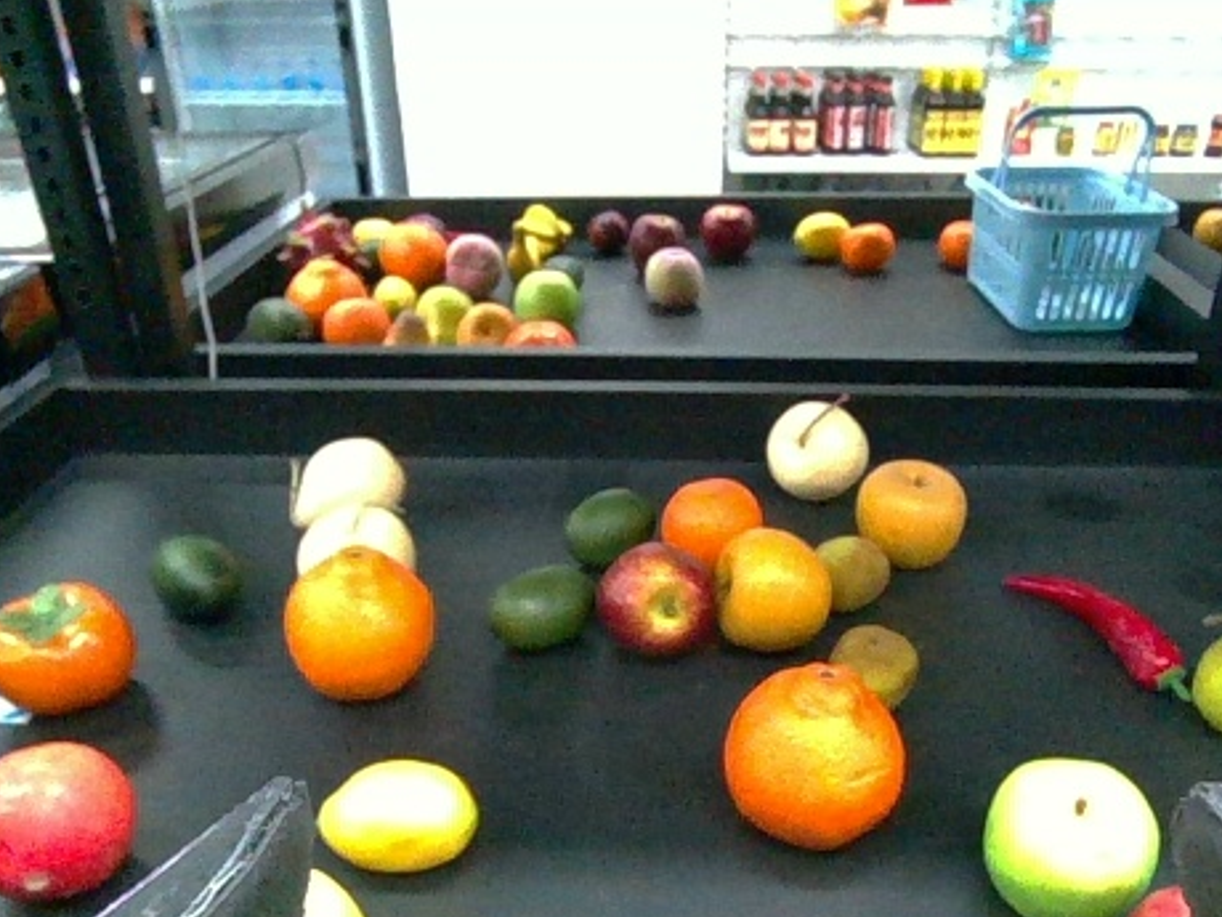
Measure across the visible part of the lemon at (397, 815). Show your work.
Physical size ≈ 5.8 cm
Edges: (397, 758), (397, 870)
Apparent size = 870 - 758 = 112 px
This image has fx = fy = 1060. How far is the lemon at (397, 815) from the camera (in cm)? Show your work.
Distance = focal length * physical size / apparent size = 1060 * 5.8 / 112 = 54.9 cm
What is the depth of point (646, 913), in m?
0.55
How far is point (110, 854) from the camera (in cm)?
53.8
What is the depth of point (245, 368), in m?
1.17
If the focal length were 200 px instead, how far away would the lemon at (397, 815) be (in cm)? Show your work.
Distance = focal length * physical size / apparent size = 200 * 5.8 / 112 = 10.4 cm
